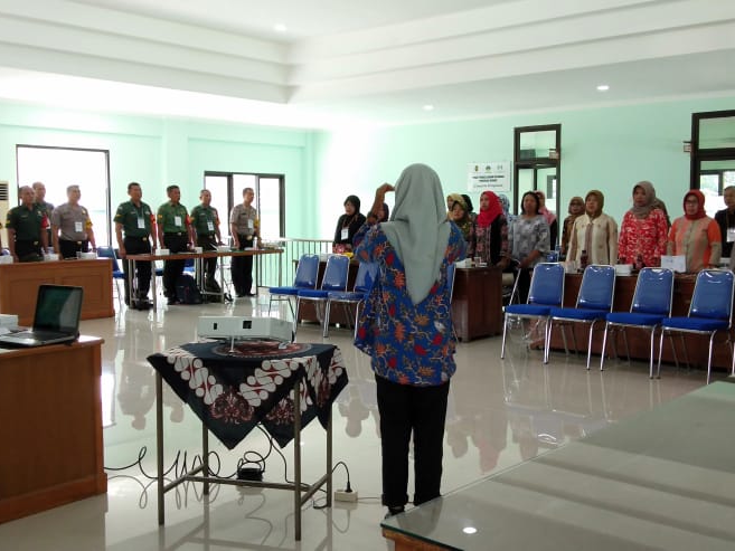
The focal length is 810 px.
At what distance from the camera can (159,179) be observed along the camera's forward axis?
1390 cm

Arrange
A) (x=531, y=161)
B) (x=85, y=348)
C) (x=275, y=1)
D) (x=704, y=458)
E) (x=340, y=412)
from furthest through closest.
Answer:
(x=531, y=161) > (x=275, y=1) > (x=340, y=412) > (x=85, y=348) > (x=704, y=458)

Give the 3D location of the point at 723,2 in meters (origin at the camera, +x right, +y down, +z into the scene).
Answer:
(3.38, -2.60, 7.59)

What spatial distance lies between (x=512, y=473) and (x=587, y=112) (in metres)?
10.8

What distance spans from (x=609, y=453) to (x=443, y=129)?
1219cm

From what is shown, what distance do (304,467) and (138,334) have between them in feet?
15.9

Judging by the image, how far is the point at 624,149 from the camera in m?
11.5

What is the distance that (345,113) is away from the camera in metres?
12.9

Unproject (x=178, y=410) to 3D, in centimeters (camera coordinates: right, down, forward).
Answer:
(-122, 88, 529)

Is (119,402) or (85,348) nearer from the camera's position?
(85,348)

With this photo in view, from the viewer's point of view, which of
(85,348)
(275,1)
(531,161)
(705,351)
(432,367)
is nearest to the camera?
(432,367)

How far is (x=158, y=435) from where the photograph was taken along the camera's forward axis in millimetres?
3428

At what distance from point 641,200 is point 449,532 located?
6.38 metres

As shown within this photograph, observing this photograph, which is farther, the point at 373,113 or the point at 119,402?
the point at 373,113

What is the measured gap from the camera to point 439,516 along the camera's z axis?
5.25ft

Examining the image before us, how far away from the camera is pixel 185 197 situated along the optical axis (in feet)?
46.3

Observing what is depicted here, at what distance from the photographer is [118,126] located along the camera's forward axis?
13176 millimetres

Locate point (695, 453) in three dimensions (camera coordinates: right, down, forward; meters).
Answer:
(0.83, 0.45, 2.01)

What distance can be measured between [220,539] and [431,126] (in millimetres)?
11459

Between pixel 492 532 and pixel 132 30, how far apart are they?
9.32 meters

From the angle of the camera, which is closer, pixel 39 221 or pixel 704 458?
pixel 704 458

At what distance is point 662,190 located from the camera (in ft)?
36.6

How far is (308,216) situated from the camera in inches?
639
